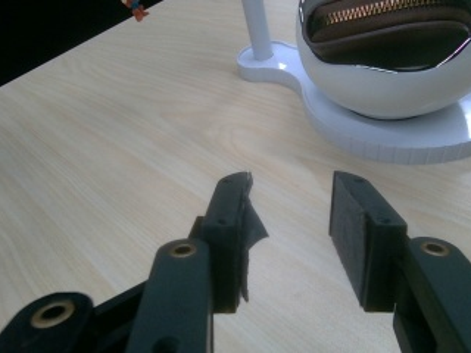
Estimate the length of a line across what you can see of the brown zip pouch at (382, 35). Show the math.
Actual size: about 8.6 cm
Endpoints: (303, 35), (470, 35)
Apparent size = 470 - 303 = 167 px
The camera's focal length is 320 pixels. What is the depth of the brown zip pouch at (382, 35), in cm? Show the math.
Depth = focal length * actual size / apparent size = 320 * 8.6 / 167 = 16.5 cm
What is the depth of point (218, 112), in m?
0.305
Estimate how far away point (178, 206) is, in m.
0.234
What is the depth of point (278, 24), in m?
0.414
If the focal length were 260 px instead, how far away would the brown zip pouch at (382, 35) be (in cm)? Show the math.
Depth = focal length * actual size / apparent size = 260 * 8.6 / 167 = 13.4 cm
